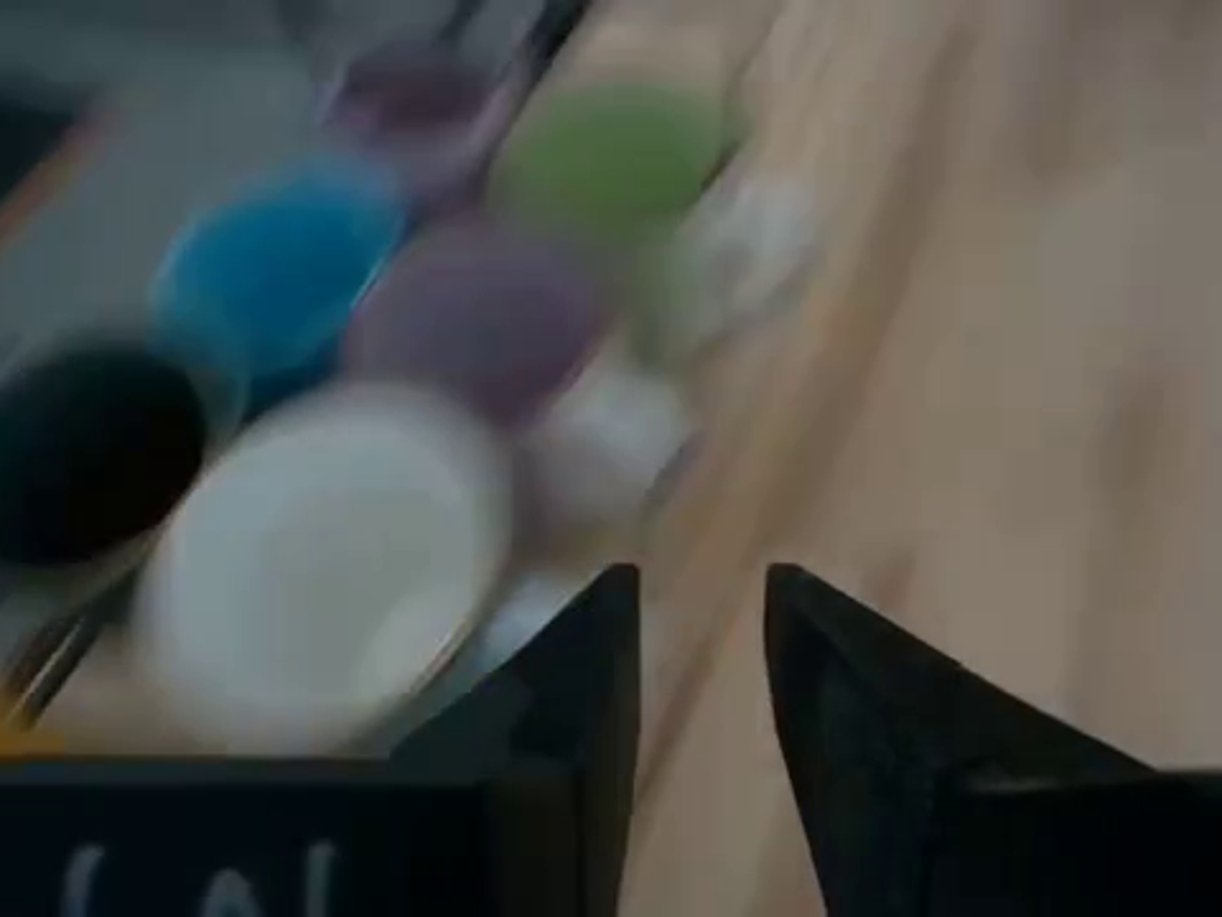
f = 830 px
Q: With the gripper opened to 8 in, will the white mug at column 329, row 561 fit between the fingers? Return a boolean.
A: true
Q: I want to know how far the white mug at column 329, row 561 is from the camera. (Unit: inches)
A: 7.9 in
